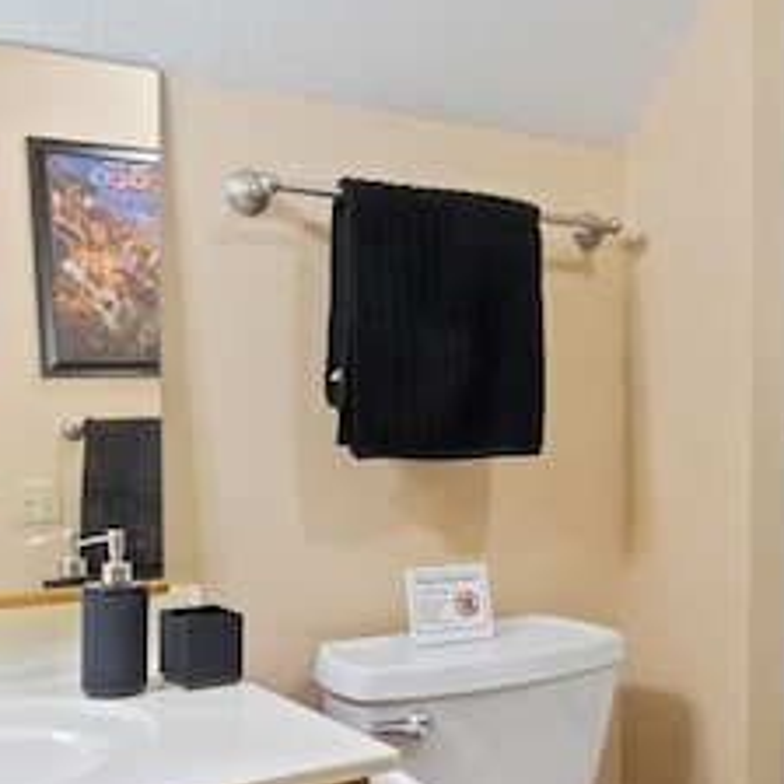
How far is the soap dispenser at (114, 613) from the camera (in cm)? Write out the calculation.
Edges: (114, 528), (114, 699)
Real size: about 20.9 cm
Size in the image = 699 - 528 = 171 px
Focal length: about 1160 px
Depth = focal length * real size / size in the image = 1160 * 20.9 / 171 = 141.8 cm
